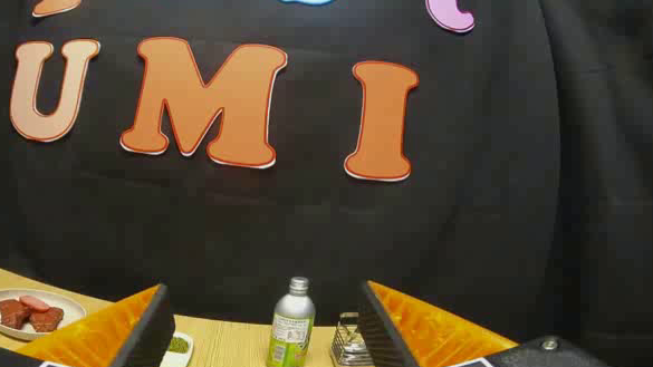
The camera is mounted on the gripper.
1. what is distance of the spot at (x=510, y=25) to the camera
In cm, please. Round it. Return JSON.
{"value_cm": 85}
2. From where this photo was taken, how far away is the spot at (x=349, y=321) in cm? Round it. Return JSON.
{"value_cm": 65}
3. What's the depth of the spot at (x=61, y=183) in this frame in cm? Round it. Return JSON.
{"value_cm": 76}
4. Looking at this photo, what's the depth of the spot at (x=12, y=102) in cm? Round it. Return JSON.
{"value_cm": 74}
